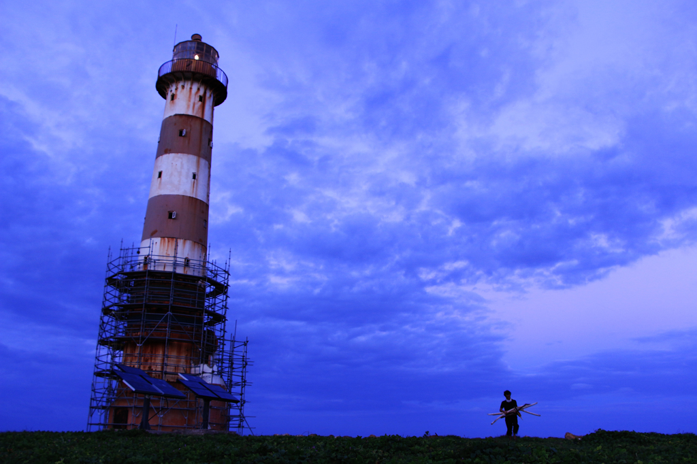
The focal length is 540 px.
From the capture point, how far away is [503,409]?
68.5 ft

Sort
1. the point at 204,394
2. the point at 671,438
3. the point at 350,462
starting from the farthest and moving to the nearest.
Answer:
the point at 204,394 → the point at 671,438 → the point at 350,462

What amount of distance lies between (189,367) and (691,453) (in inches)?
1179

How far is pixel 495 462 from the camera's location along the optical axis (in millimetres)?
14461

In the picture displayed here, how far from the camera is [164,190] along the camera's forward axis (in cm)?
4138

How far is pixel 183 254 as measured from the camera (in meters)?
40.0

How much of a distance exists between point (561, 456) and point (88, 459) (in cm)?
1397

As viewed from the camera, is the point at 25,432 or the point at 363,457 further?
the point at 25,432

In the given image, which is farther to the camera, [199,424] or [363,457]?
[199,424]

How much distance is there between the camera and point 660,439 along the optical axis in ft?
75.6

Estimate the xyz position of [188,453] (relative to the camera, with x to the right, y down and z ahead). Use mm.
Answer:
(-4922, 6833, 16625)

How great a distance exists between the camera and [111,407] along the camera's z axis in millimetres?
35688

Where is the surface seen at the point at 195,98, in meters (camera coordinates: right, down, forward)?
(-12.82, -11.17, 45.03)

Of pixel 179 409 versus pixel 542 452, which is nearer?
pixel 542 452

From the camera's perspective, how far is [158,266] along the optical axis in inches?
1542

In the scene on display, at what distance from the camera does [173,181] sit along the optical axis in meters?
41.6

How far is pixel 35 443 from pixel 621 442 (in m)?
22.7

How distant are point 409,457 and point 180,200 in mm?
30656

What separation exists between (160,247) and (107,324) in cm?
677

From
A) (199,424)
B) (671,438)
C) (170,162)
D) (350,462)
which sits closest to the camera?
(350,462)

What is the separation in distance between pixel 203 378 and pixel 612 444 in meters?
26.3

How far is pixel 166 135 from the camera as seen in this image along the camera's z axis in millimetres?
43281

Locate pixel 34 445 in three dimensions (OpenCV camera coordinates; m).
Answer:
(-11.49, 7.83, 19.72)
